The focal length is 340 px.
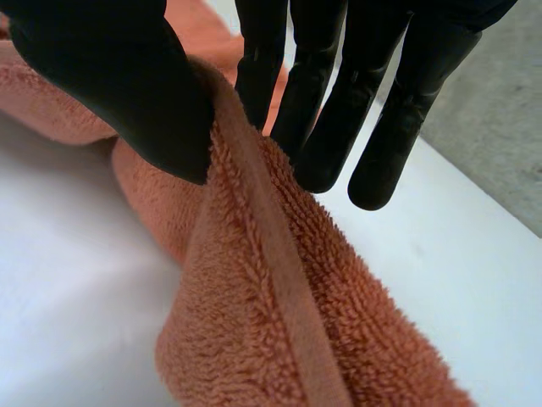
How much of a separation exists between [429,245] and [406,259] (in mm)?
54

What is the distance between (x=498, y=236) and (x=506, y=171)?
16.3 cm

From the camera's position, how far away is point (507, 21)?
0.522 metres

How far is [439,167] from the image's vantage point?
0.561m

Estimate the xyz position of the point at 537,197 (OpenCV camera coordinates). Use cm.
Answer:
(43.7, -0.6, 53.6)

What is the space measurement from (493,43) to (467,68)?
0.048 metres

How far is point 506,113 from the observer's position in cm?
54.4

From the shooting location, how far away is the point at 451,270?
0.336 meters

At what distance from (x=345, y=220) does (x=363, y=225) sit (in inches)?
0.87

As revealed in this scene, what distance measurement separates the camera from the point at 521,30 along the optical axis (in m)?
0.514

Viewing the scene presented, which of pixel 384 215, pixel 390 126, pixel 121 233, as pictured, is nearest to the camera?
pixel 390 126

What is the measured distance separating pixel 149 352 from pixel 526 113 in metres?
0.631

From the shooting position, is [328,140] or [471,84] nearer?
[328,140]

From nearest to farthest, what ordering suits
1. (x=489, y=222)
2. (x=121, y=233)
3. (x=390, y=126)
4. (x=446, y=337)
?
(x=390, y=126)
(x=121, y=233)
(x=446, y=337)
(x=489, y=222)

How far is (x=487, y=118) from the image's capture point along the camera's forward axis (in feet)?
1.850

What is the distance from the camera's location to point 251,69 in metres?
0.136

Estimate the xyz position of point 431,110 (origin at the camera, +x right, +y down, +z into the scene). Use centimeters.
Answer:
(30.7, -16.9, 62.4)

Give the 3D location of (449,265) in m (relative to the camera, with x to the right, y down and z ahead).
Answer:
(0.186, 0.067, 0.339)

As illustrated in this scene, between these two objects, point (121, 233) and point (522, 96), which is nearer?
point (121, 233)

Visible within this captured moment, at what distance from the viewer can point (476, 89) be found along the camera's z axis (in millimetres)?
567

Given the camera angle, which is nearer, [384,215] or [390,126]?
[390,126]

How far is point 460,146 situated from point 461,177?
0.065 meters

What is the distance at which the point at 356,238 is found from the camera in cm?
30.3
